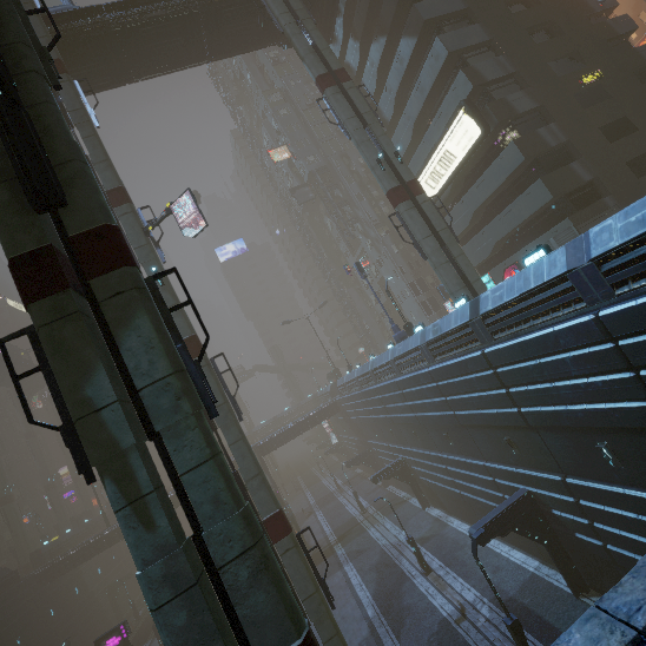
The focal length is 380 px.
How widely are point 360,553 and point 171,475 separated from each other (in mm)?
31785

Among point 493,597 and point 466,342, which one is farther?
point 493,597

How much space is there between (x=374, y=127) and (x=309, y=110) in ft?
123

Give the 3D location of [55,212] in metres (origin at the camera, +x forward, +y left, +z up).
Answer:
(8.65, 6.05, 2.53)

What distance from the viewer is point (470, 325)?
17073 mm

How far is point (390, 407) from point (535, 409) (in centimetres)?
1745

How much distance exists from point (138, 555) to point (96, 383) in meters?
3.20

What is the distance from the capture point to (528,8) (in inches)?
1050

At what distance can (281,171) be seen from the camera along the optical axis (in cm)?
6496

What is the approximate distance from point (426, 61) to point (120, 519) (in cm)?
3172

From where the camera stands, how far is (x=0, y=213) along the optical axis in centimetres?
799

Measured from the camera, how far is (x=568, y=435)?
14319 millimetres

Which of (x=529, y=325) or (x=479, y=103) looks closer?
(x=529, y=325)

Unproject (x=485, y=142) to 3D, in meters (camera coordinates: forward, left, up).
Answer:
(25.45, -11.28, 12.58)

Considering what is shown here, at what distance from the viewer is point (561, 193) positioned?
23.0m

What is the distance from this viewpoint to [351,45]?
3297 cm

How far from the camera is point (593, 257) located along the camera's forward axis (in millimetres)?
10464

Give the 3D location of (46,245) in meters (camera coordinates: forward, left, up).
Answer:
(7.93, 5.73, 1.62)

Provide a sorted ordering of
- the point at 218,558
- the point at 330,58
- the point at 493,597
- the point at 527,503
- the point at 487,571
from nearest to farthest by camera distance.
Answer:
the point at 218,558 → the point at 527,503 → the point at 493,597 → the point at 487,571 → the point at 330,58

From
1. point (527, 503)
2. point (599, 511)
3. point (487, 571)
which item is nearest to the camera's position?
point (599, 511)

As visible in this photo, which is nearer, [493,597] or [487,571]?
[493,597]

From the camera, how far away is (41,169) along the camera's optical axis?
8.04 metres

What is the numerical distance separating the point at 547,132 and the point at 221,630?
2966 cm
